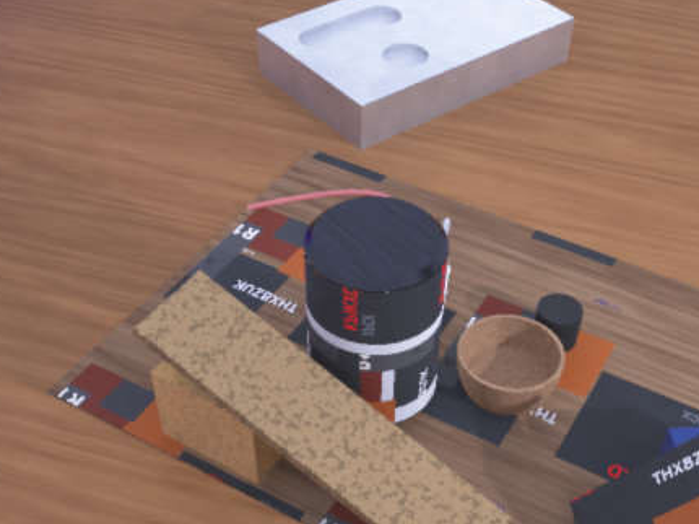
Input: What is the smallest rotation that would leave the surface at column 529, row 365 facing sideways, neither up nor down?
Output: Approx. 89°
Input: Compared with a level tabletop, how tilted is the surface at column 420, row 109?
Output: Approx. 90°
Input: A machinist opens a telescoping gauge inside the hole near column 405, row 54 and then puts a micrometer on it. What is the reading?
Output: Approx. 36 mm
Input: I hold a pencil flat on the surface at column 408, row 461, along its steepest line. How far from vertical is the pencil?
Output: Approx. 68°
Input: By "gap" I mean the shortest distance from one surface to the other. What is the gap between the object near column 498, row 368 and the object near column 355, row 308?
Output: Approx. 11 mm
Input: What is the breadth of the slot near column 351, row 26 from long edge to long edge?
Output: Approx. 34 mm
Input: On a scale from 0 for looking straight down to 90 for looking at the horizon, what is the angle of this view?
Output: Approx. 49°
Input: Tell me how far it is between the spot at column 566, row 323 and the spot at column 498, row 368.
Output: Approx. 48 mm
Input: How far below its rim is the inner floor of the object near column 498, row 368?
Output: Approx. 21 mm
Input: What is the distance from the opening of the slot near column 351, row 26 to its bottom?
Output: Approx. 6 mm
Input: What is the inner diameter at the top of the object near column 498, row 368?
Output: Approx. 56 mm
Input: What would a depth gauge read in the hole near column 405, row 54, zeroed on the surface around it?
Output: Approx. 5 mm
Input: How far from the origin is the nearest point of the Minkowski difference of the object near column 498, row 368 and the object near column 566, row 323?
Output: Approx. 6 mm
